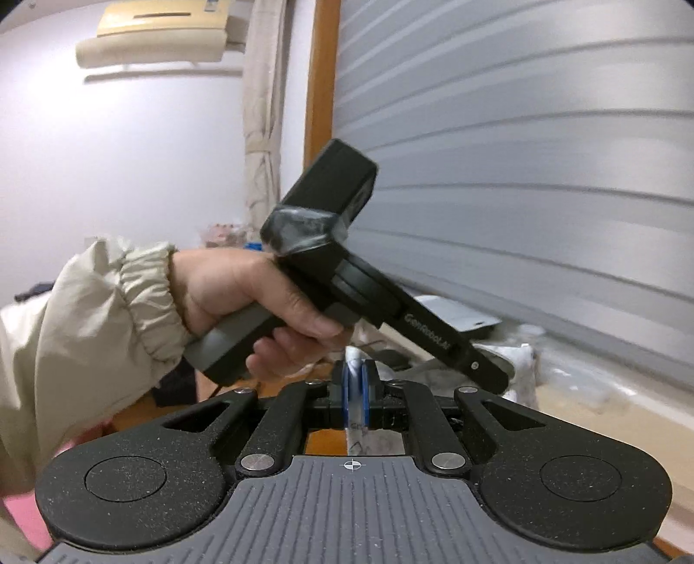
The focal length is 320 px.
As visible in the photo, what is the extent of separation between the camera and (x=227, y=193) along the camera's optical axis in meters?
1.835

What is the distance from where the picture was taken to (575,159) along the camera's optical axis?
36.1 centimetres

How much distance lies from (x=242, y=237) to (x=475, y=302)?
1566 mm

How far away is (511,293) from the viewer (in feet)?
1.661

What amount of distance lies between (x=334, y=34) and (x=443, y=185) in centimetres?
82.5

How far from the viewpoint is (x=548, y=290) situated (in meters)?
0.439

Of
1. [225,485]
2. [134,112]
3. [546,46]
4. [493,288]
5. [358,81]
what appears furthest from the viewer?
[134,112]

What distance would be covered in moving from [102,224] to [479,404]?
2235 millimetres

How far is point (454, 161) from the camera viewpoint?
0.593 meters

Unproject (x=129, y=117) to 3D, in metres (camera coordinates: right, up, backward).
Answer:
(-1.413, 1.067, -1.461)

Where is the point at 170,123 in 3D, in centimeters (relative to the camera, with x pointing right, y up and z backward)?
(-114.6, 101.6, -158.5)

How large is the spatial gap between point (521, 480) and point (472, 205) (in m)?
0.586

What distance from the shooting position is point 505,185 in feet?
1.605

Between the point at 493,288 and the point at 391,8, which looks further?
the point at 391,8

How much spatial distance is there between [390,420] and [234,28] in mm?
2307

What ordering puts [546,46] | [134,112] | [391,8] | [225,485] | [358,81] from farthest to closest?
[134,112] → [358,81] → [391,8] → [546,46] → [225,485]

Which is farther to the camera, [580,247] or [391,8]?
[391,8]

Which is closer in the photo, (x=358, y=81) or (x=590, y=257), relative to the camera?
(x=590, y=257)

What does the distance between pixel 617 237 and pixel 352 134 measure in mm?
839

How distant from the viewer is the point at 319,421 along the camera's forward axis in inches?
3.45

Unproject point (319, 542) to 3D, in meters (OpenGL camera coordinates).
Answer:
(-0.005, -0.039, -0.038)

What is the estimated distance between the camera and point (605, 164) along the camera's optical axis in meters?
0.317

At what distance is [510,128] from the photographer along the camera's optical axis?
0.453 m
